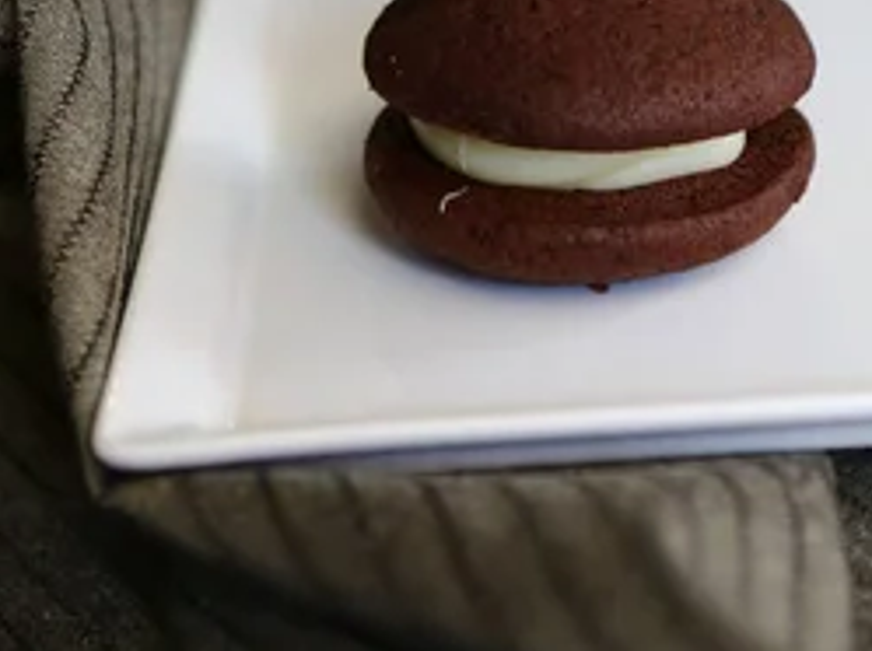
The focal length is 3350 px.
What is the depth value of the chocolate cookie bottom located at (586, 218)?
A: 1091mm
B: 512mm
B
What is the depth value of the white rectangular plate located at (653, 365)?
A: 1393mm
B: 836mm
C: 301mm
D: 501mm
D
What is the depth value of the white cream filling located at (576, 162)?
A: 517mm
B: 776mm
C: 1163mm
A
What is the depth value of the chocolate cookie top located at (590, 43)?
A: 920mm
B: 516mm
B
